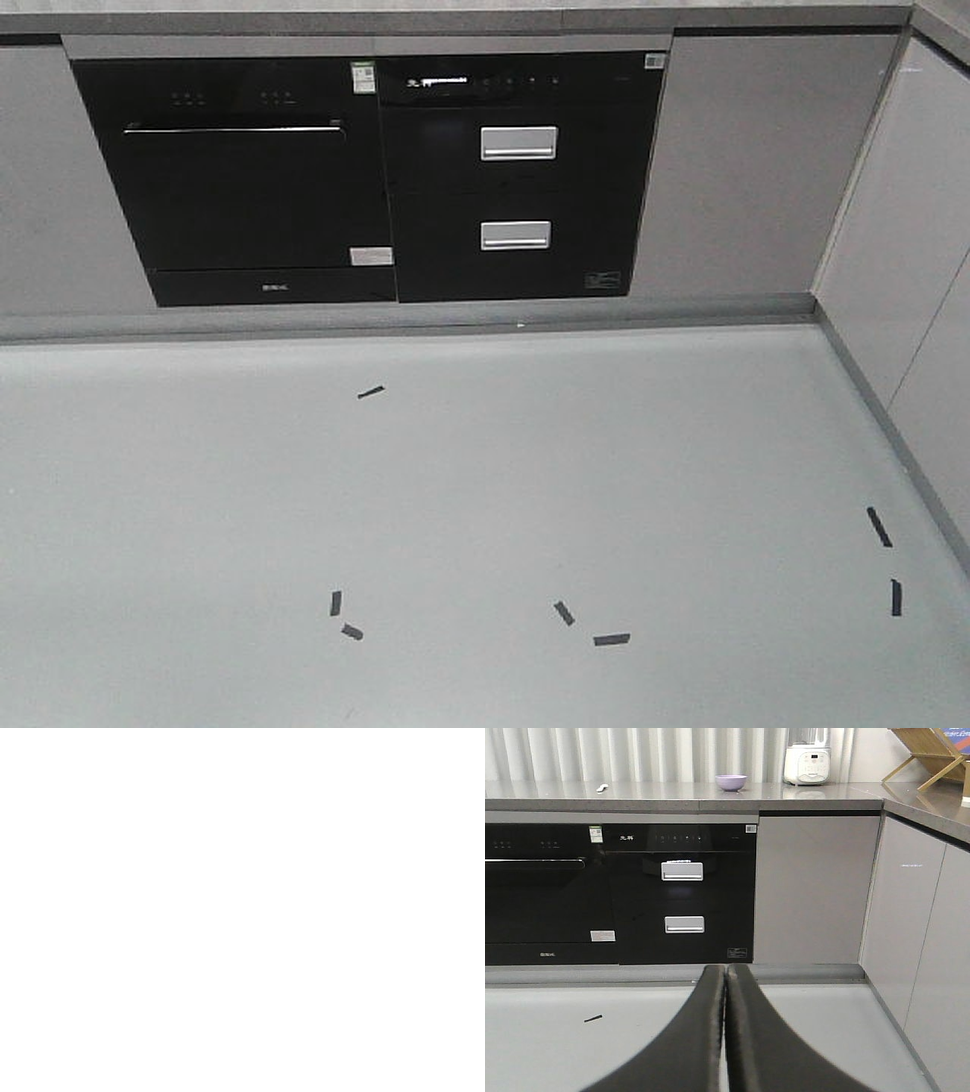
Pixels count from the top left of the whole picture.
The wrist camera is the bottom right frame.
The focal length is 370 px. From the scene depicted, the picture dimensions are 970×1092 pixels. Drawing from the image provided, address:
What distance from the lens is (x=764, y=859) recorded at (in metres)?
1.465

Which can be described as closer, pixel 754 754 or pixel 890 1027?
pixel 890 1027

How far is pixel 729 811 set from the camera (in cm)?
138.9

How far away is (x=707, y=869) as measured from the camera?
58.37 inches

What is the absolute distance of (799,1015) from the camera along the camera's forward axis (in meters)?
1.507

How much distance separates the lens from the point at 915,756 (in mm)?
1833

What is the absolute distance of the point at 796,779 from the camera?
1755 mm

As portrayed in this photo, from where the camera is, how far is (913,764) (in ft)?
6.268

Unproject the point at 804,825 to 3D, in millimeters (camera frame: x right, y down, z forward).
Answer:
(292, -274, 1412)

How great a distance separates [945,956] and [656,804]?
3.415 ft

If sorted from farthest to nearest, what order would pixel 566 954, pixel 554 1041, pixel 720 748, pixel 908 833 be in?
1. pixel 720 748
2. pixel 566 954
3. pixel 554 1041
4. pixel 908 833

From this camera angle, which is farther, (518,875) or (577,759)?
(577,759)

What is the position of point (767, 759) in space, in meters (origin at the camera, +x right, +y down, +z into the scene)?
(0.208, -0.713, 1.929)

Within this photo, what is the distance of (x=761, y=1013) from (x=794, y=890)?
146.0 centimetres

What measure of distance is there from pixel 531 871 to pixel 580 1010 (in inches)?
22.99

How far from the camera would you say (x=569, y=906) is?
1.525m

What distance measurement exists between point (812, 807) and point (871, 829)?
0.242m
